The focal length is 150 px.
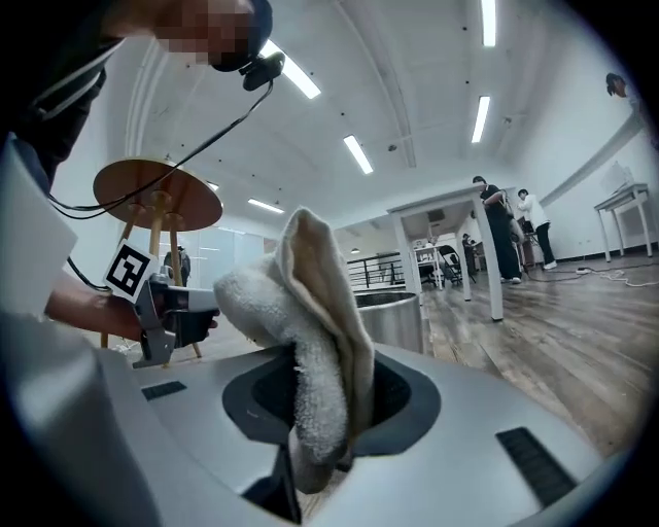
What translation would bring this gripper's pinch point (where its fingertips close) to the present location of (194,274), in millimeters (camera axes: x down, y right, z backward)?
(241, -3594, -3146)

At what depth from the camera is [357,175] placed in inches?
171.06

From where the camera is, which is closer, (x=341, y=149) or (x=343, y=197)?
(x=341, y=149)

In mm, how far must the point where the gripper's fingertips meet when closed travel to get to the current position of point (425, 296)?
2220

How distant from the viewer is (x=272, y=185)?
4.52m

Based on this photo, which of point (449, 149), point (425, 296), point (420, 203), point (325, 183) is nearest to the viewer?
point (420, 203)

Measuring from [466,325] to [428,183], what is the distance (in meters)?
4.37

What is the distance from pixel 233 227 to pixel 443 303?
5468 millimetres

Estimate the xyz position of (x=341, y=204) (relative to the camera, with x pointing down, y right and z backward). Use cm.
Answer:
(-197.6, 29.9, -502.4)

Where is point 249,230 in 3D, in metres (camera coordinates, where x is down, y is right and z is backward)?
(-1.129, -2.829, -4.886)

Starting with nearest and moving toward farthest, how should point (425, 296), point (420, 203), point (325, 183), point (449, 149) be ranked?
point (420, 203)
point (425, 296)
point (449, 149)
point (325, 183)

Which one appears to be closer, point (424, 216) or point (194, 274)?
point (424, 216)

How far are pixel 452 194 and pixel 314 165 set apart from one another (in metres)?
4.13

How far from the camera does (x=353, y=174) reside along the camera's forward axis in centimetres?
429.8

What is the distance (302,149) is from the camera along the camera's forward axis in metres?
3.31

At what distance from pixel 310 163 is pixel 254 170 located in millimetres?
1586

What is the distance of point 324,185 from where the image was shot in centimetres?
482.2

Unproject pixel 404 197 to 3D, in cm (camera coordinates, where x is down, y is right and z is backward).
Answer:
(-187.3, 203.3, -398.8)

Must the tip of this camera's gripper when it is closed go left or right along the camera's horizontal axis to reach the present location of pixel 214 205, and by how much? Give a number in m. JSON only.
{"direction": "left", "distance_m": 0.492}

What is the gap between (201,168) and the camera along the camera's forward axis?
9.728ft

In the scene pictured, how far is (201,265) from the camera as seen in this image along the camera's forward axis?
3.45 meters

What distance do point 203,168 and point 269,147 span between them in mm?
1879

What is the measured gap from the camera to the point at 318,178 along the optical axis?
4449 mm

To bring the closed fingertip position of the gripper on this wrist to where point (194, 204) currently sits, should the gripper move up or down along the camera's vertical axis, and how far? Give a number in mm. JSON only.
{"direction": "up", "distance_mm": 291}

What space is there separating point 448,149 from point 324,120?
3222 mm

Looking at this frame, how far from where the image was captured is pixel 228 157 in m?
3.05
